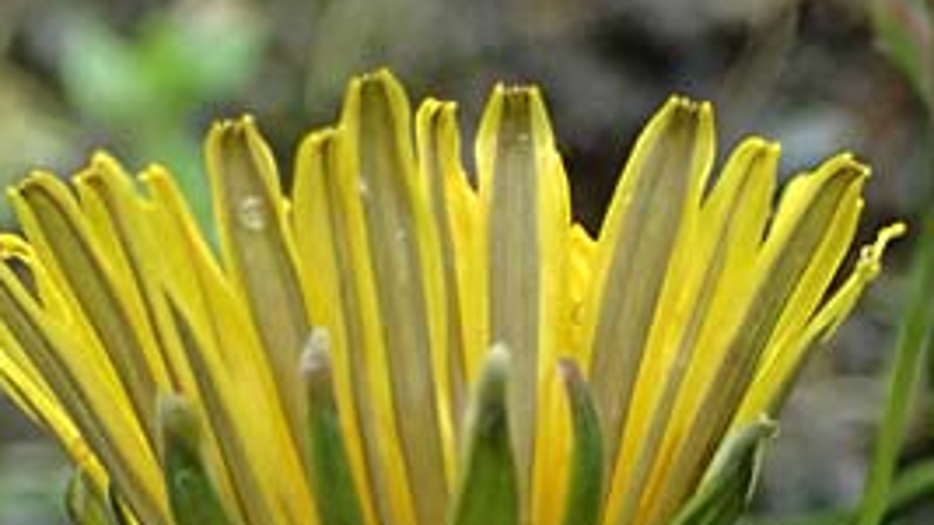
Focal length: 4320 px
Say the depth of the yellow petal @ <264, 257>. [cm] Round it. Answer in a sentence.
It's about 14 cm away.

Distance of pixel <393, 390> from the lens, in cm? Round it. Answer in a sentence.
I'd estimate 14 cm.

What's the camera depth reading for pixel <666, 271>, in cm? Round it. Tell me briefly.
About 14 cm from the camera.

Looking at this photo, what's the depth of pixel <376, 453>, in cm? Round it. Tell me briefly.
Estimated at 14 cm.

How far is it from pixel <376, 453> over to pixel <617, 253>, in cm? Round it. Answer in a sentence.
I'd say 1 cm.

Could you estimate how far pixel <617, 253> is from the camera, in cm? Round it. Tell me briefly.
Somewhere near 14 cm.

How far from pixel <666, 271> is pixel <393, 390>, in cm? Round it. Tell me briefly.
1 cm

